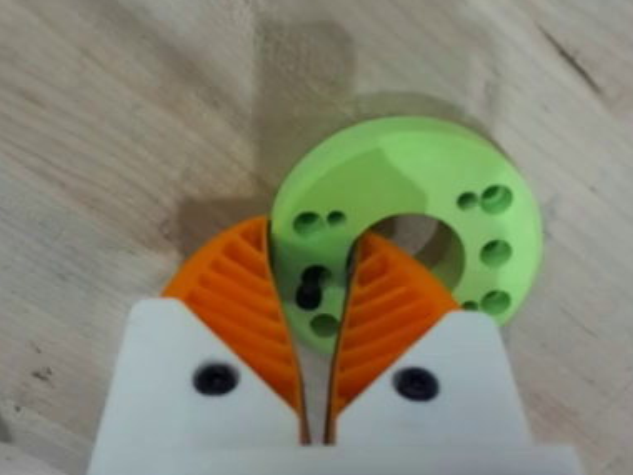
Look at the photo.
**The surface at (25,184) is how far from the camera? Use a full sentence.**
The estimated depth of the surface at (25,184) from the camera is 19 centimeters.

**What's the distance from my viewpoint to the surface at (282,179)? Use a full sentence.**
The surface at (282,179) is at a depth of 20 centimeters.

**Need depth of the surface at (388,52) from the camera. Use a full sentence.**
The z-distance from the camera to the surface at (388,52) is 18 centimeters.

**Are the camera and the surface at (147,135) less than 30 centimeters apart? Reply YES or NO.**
YES

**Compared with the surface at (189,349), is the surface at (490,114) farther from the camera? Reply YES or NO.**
YES

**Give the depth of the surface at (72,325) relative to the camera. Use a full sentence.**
The photo places the surface at (72,325) at a depth of 22 centimeters.

